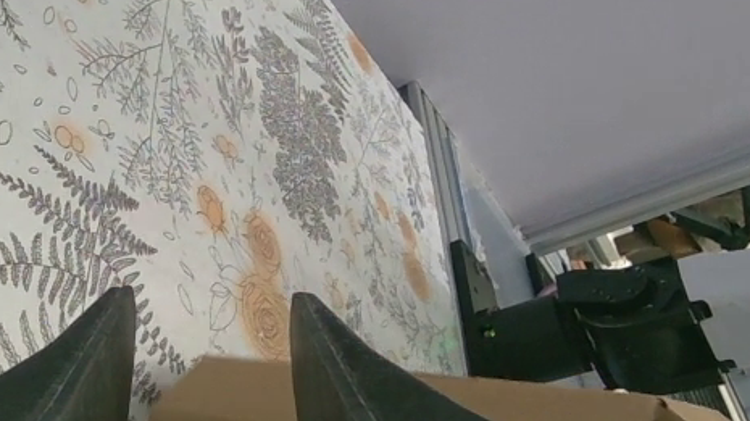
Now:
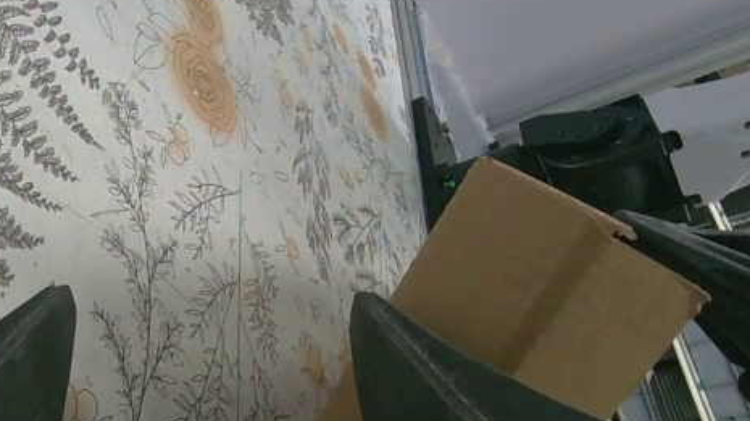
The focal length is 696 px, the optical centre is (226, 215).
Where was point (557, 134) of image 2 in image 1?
[590, 292]
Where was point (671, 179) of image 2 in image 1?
[704, 345]
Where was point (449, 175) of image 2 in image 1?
[488, 323]
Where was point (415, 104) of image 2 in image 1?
[453, 247]
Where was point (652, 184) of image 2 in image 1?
[684, 348]
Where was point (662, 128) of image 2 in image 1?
[691, 296]
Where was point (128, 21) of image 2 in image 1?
[203, 287]
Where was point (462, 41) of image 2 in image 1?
[494, 159]
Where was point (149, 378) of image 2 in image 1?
out of view
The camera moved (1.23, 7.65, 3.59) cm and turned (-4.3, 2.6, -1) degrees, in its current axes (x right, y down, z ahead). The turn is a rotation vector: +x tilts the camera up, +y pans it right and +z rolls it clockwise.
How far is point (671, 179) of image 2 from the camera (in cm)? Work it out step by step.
Match in image 1: (704, 345)
Lens distortion: small
With the camera's turn undone = (704, 345) rotated by (4.3, -2.6, 1) degrees = (652, 296)
Parallax in y = 296 − 179 = 117 px
Pixels from centre = 296 − 215 = 81 px
Depth = (focal length × move down − pixels from centre × move ahead) / parallax = (696 × 7.65 − 81 × 3.59) / 117 = (5324.4 − 290.79) / 117 = 5033.61 / 117 = 43.0 cm
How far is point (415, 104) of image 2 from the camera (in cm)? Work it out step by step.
Match in image 1: (453, 247)
Lens distortion: small
With the camera's turn undone = (453, 247) rotated by (4.3, -2.6, 1) degrees = (418, 198)
Parallax in y = 198 − 104 = 94 px
Pixels from centre = 198 − 215 = -17 px
Depth = (focal length × move down − pixels from centre × move ahead) / parallax = (696 × 7.65 − (-17) × 3.59) / 94 = (5324.4 − (-61.03)) / 94 = 5385.43 / 94 = 57.3 cm
